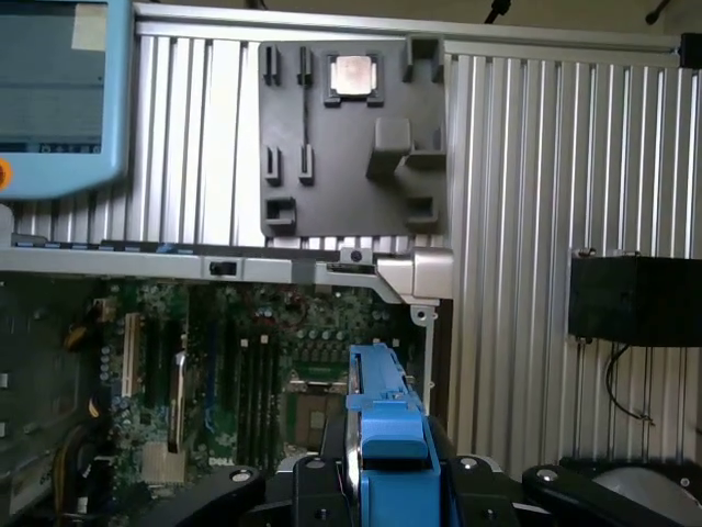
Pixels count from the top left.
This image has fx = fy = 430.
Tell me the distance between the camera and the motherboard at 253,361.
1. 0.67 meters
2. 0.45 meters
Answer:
2
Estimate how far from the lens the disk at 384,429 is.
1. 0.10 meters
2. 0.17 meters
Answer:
1
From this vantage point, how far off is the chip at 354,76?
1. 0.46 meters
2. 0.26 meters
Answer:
1
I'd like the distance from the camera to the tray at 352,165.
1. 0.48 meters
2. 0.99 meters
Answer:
1
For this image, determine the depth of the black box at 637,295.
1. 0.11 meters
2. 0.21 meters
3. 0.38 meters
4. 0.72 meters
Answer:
3
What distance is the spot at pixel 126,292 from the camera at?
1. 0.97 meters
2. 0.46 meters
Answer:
2
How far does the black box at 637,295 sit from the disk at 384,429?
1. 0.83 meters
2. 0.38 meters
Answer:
2
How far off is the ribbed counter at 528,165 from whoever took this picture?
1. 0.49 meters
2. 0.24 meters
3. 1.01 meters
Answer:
1
